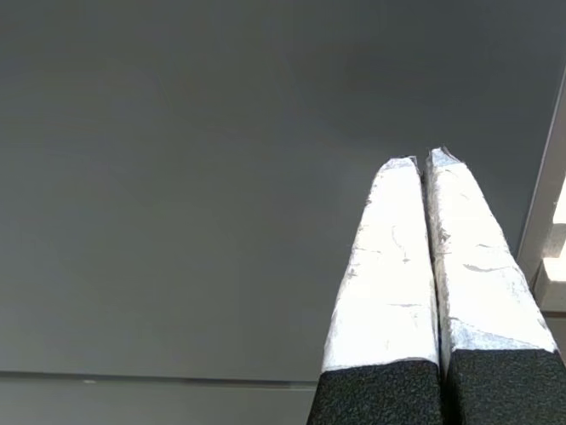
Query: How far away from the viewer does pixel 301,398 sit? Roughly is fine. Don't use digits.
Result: forty-five centimetres
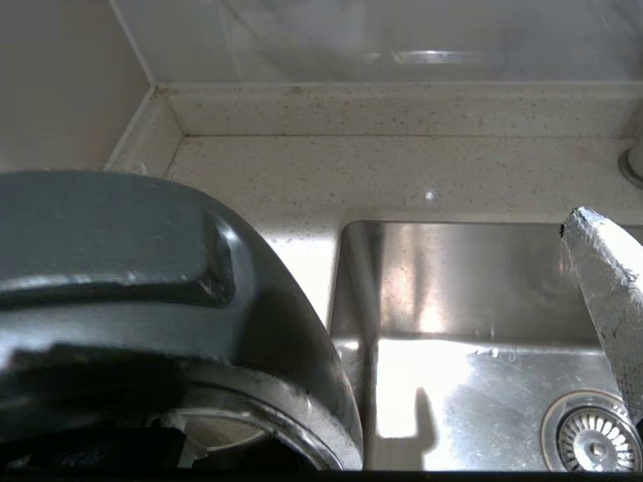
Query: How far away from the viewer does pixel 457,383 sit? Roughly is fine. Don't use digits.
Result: forty-five centimetres
